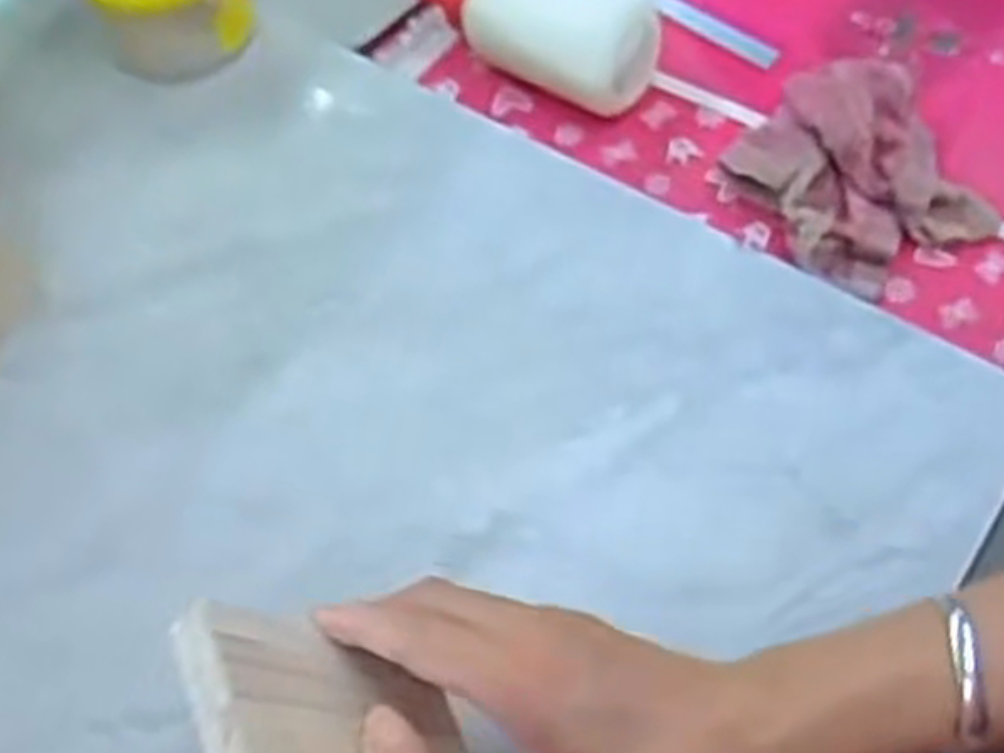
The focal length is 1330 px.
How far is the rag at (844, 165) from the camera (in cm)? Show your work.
Edges: (833, 61), (950, 248)
Physical size: about 11.0 cm
Size in pixels = sqrt((950 - 833)^2 + (248 - 61)^2) = 221 px
Distance from the camera = focal length * physical size / size in pixels = 1330 * 11.0 / 221 = 66.2 cm
